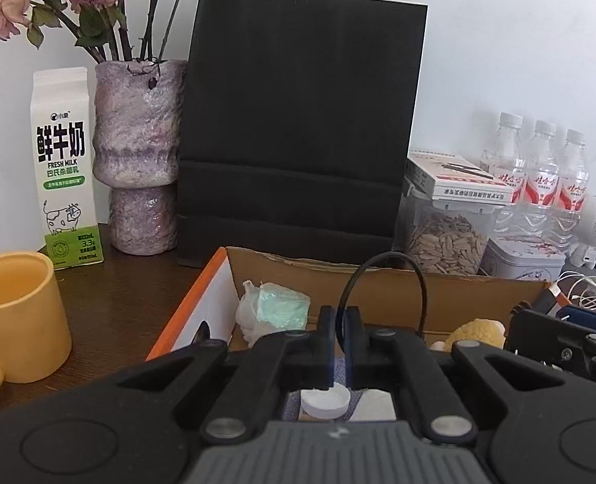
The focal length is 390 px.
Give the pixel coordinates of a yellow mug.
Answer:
(12, 320)

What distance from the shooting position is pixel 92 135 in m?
0.43

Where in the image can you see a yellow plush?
(479, 333)

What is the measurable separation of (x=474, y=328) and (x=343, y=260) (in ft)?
0.64

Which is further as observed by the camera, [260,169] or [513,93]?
[513,93]

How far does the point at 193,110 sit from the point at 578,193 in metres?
0.54

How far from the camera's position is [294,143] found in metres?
0.41

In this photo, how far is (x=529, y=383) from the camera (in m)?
0.07

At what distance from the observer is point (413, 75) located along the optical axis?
359mm

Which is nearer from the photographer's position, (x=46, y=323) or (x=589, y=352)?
(x=589, y=352)

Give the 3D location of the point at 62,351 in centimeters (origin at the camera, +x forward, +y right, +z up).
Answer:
(27.6, -20.4, -9.5)

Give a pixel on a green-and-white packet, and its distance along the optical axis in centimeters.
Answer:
(272, 304), 30.7 centimeters

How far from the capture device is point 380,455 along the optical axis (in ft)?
0.17

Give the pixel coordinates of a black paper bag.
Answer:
(298,124)

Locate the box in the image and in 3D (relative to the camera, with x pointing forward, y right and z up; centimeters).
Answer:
(394,279), at (34.5, 8.8, -3.5)

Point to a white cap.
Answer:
(326,400)

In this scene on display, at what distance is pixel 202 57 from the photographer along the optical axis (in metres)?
0.38

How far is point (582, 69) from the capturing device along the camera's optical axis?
0.43 meters

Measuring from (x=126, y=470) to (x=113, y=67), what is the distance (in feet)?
1.41

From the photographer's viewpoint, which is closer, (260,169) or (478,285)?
(478,285)

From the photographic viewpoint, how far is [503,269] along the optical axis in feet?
1.41

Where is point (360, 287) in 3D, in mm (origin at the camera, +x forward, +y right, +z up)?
(352, 57, -43)
